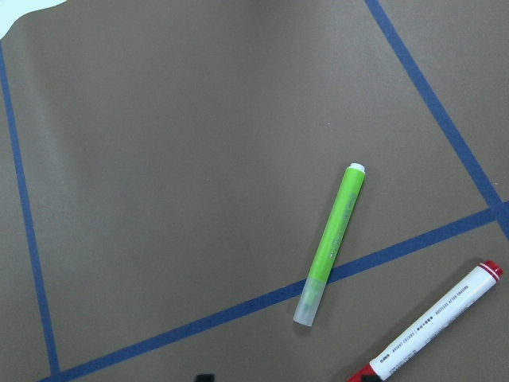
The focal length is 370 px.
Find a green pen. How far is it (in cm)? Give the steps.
Pixel: (354, 175)
Opposite edges: (301, 323), (358, 164)
Size in pixels = √((358 − 301)² + (323 − 164)²) = 169 px
Physical size ≈ 13.4 cm
Depth = focal length × physical size ÷ size in pixels = 370 × 13.4 ÷ 169 = 29.3 cm
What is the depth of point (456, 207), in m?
0.279
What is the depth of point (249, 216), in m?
0.321
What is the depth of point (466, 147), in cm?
28.7
